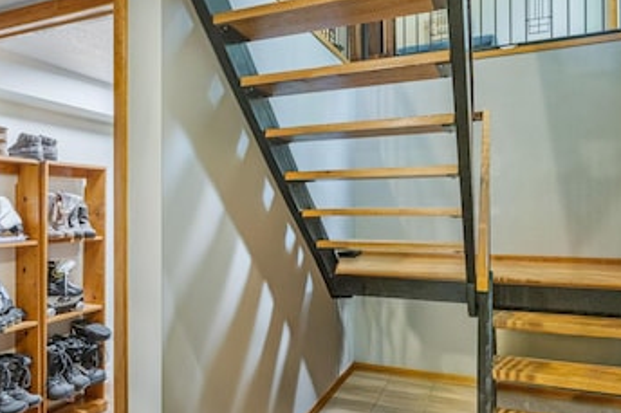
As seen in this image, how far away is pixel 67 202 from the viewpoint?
10.2 feet

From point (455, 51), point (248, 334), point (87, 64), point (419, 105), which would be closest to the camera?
point (455, 51)

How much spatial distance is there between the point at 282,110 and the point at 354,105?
152 centimetres

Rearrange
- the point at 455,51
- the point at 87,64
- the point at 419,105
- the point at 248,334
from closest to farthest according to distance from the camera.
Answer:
the point at 455,51, the point at 248,334, the point at 87,64, the point at 419,105

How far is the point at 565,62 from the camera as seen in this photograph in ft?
13.5

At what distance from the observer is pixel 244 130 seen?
243cm

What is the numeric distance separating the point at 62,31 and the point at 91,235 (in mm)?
1325

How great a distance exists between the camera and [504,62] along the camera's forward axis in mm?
4249

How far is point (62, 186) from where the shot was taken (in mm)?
3378

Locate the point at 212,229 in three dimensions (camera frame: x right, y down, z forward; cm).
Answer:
(-42, 10, 209)

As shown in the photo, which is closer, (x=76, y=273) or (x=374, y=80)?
(x=374, y=80)

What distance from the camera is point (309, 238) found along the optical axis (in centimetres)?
302

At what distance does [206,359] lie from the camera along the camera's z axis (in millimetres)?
2029

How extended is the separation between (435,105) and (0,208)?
333cm

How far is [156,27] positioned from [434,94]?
3.05 metres

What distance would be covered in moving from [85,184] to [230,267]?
5.98 feet

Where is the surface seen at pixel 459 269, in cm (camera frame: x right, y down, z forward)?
(84, 38, 320)

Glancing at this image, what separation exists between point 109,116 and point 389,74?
2353 mm

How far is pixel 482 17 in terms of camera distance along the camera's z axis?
4903 mm

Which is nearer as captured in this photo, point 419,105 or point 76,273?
point 76,273

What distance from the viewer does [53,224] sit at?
3.01 m

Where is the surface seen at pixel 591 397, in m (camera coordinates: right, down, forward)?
(1.94, 1.37, 3.95)

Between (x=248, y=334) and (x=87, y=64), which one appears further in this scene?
(x=87, y=64)
